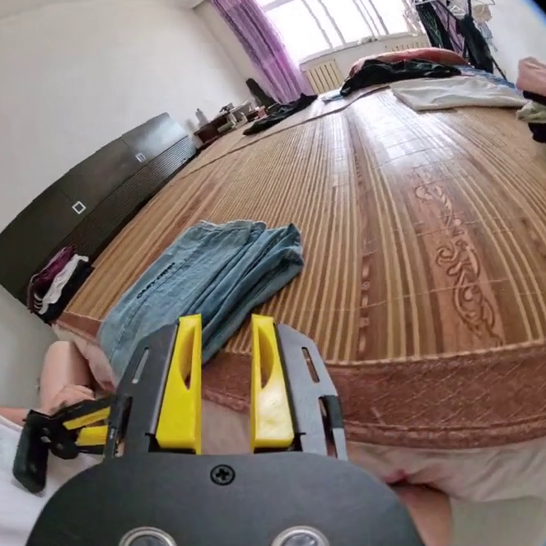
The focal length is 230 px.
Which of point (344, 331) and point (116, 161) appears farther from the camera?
point (116, 161)

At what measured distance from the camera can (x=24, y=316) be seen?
60.64 inches

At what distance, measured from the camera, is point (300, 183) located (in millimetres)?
857

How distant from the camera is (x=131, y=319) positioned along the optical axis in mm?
586

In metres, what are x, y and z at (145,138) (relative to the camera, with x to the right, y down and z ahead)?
(-1.917, -2.203, 2.999)

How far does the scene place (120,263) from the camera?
4.218ft

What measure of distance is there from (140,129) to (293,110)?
2.510 meters

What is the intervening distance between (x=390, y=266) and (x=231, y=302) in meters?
0.326

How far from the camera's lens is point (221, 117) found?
12.589 feet

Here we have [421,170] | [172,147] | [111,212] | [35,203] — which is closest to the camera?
[421,170]

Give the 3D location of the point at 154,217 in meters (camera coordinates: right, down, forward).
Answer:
(-0.914, -0.453, 1.643)

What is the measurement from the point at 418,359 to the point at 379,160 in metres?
0.643

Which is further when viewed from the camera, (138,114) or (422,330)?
(138,114)

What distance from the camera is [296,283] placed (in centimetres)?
50.6

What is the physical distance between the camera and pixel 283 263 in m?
0.542

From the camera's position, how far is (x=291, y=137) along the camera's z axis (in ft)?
4.573

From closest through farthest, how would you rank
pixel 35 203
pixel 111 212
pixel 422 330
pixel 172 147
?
1. pixel 422 330
2. pixel 35 203
3. pixel 111 212
4. pixel 172 147

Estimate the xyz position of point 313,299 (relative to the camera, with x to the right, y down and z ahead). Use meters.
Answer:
(0.080, 0.050, 0.455)

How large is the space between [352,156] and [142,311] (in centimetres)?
90.8

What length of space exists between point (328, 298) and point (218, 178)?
1.315 m

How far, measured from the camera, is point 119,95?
2.662m

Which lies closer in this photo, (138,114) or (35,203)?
(35,203)

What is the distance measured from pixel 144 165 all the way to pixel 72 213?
1345mm
